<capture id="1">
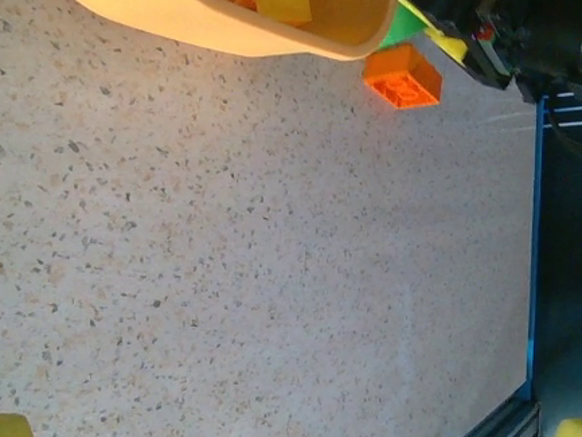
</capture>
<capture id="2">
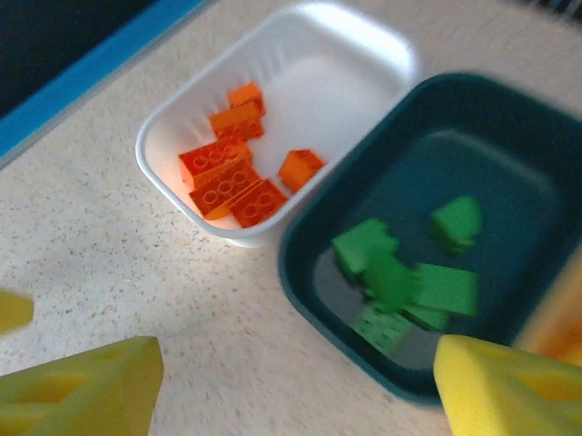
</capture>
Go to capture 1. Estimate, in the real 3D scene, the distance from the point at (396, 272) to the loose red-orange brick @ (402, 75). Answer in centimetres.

Approx. 13.8 cm

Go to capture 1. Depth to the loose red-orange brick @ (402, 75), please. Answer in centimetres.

Approx. 34.3 cm

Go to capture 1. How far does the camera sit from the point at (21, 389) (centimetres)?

Approx. 18.3 cm

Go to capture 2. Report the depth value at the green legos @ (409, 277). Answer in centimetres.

Approx. 24.8 cm

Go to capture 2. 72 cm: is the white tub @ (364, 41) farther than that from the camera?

No

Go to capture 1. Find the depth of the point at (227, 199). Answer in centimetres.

Approx. 25.8 cm

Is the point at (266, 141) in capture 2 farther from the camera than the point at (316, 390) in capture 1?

Yes

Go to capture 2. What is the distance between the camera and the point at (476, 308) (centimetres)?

Approx. 27.7 cm

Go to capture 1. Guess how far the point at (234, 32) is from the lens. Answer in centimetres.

Approx. 18.8 cm

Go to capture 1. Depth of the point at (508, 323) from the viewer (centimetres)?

Approx. 58.6 cm

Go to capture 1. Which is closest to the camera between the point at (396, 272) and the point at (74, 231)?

The point at (74, 231)

